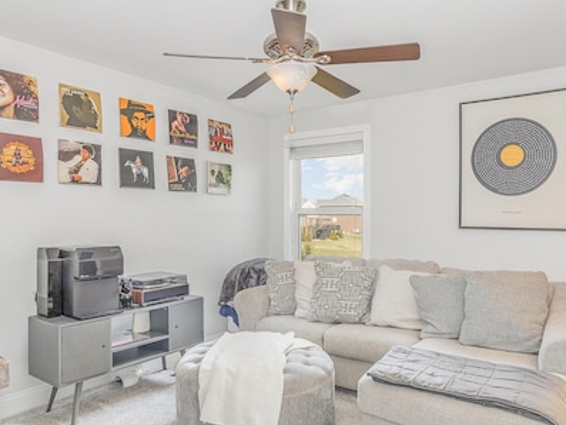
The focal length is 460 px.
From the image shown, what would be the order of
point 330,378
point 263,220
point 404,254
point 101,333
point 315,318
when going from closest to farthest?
point 330,378 → point 101,333 → point 315,318 → point 404,254 → point 263,220

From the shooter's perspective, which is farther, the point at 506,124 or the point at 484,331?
the point at 506,124

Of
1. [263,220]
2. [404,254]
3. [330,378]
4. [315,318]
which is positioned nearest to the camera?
[330,378]

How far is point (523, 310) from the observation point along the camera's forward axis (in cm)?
277

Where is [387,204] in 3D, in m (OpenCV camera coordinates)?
(0.99, -0.07, 4.31)

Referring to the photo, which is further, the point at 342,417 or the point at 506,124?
the point at 506,124

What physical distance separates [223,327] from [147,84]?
7.89ft

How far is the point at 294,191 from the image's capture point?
5.07 metres

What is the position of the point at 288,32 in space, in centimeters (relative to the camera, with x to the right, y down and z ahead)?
(3, -82, 211)

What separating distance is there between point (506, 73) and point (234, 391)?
3133 millimetres

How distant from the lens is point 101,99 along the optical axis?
11.7 feet

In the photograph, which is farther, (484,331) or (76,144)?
(76,144)

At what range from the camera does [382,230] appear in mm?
4318

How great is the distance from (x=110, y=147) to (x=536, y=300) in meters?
3.22

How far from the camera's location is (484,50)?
10.3 feet

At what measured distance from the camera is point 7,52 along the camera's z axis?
3040 mm

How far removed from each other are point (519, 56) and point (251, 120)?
265cm

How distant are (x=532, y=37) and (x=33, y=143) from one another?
11.0 feet

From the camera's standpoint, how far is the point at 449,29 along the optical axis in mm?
2816

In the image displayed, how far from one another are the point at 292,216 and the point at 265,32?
2466 millimetres

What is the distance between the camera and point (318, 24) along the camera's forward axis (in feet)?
8.95

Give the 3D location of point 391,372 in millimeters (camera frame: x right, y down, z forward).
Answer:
(544, 806, 2236)

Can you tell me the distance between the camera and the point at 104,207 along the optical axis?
355 centimetres
